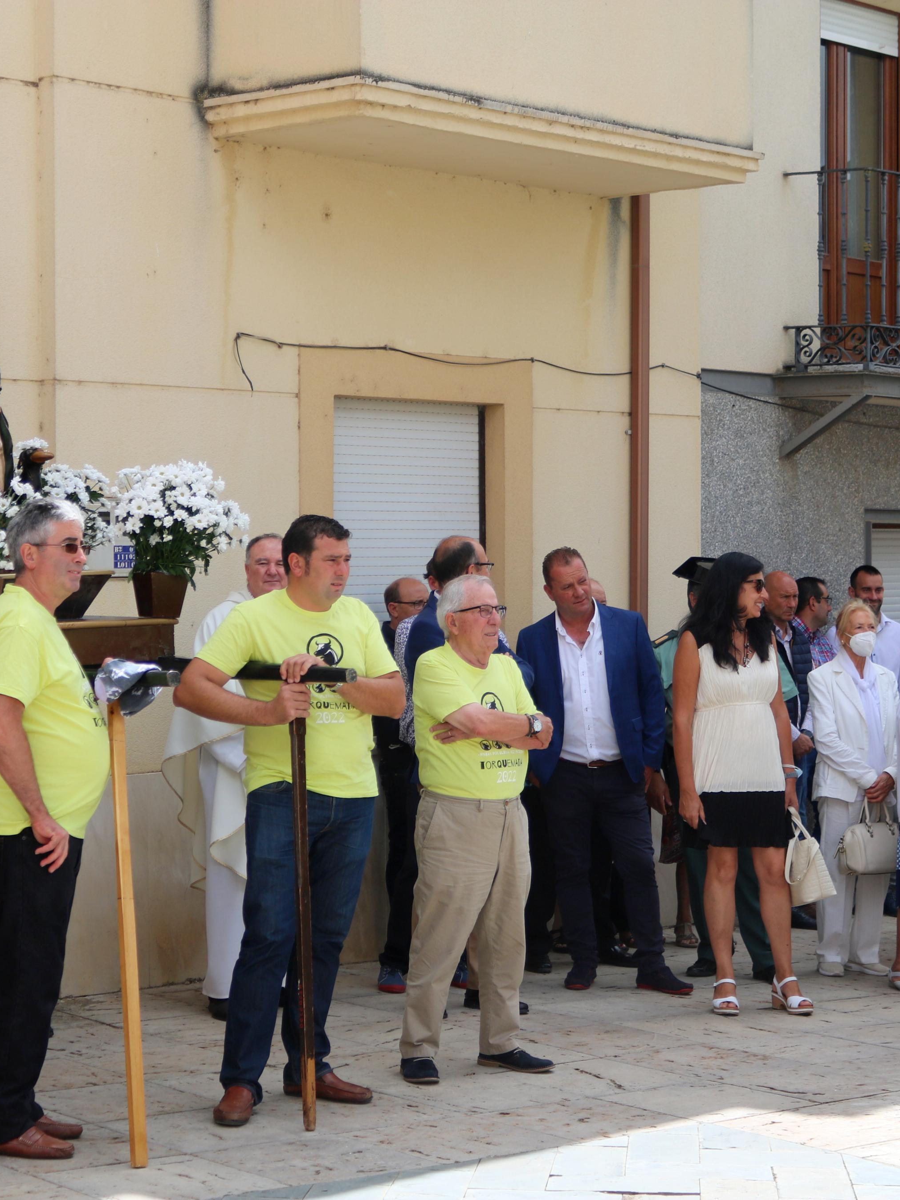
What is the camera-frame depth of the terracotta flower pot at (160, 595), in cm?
673.8
